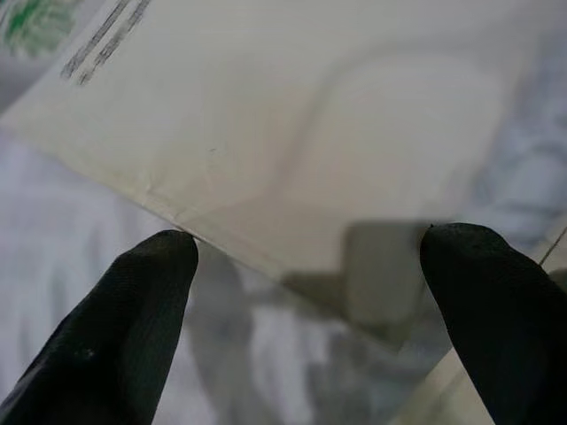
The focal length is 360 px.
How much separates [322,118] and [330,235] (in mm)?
36

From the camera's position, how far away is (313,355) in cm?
10.8

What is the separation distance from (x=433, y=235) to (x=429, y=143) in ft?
0.108

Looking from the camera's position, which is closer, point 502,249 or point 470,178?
point 502,249

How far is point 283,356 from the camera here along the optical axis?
11.5cm

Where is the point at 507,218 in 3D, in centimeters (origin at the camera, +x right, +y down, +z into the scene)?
(6.4, 0.2, 10.3)

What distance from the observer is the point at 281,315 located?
112mm

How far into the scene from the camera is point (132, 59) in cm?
12.9

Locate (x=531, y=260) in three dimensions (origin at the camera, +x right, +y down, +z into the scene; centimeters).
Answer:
(4.9, 1.0, 7.1)

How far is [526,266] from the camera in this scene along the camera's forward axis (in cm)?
6.9

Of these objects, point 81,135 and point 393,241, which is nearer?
point 393,241

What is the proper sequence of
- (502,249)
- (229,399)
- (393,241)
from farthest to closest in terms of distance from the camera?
1. (229,399)
2. (393,241)
3. (502,249)

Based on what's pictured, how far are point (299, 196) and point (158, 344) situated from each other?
0.055 meters

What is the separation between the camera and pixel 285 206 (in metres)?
0.105

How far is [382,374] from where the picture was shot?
0.337 feet

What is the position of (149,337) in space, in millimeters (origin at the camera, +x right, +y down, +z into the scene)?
(-26, 24, 68)

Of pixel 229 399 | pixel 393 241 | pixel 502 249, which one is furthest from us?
pixel 229 399

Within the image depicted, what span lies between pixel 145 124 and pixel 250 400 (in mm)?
101

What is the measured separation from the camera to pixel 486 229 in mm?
85

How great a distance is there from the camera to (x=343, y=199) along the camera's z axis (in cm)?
10.5

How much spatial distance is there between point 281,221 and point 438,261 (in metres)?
0.044

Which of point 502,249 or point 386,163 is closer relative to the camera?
point 502,249

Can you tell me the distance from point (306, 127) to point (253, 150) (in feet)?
0.058
